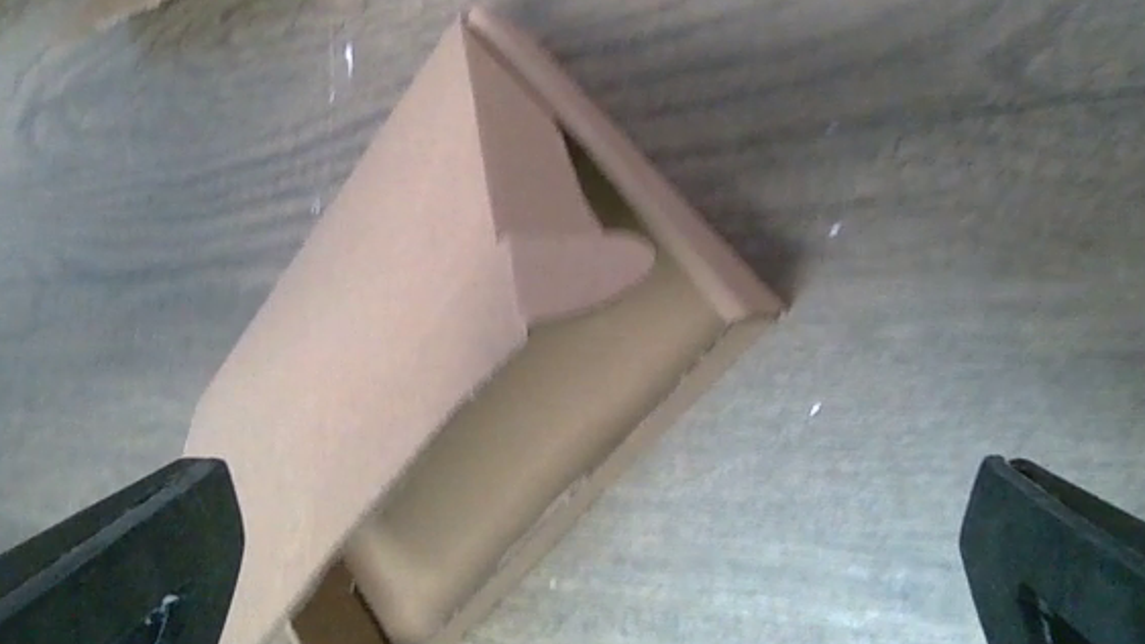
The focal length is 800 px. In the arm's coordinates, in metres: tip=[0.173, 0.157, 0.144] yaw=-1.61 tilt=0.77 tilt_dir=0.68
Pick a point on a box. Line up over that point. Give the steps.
Box: pixel (508, 304)
Spot straight below the gripper: (880, 402)
Offset right in the image ≈ -0.031 m
Offset up in the image ≈ 0.025 m
Image right, in the arm's axes = (cos(yaw), sin(yaw)) = (cos(-1.61), sin(-1.61)) = (-0.039, -0.999)
Image up, in the arm's axes = (-sin(yaw), cos(yaw)) = (0.999, -0.039)
Move = offset right * image right + offset up * image up = -0.031 * (-0.039, -0.999) + 0.025 * (0.999, -0.039) = (0.026, 0.030) m
New position = tip + move = (0.173, 0.157) + (0.026, 0.030) = (0.199, 0.187) m
Length of the move = sqrt(0.026^2 + 0.030^2) = 0.040 m
Lined up before the move (within 0.02 m)? 0.040 >= 0.02, so no
